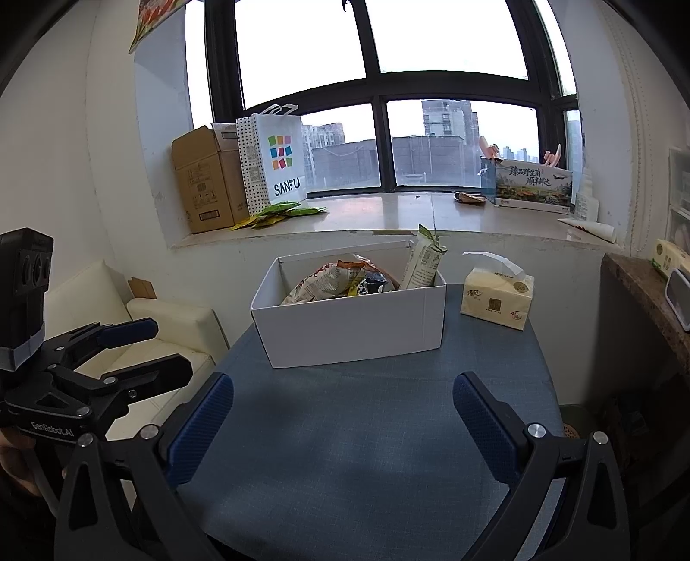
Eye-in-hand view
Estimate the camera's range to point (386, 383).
0.373 m
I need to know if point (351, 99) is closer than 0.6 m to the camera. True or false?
false
